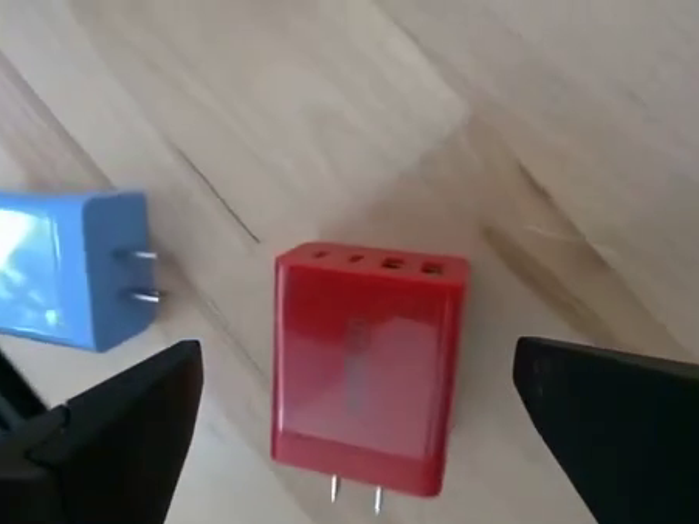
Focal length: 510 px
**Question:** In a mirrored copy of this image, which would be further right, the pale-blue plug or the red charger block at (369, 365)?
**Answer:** the pale-blue plug

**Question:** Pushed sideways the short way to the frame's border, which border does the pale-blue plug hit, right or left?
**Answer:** left

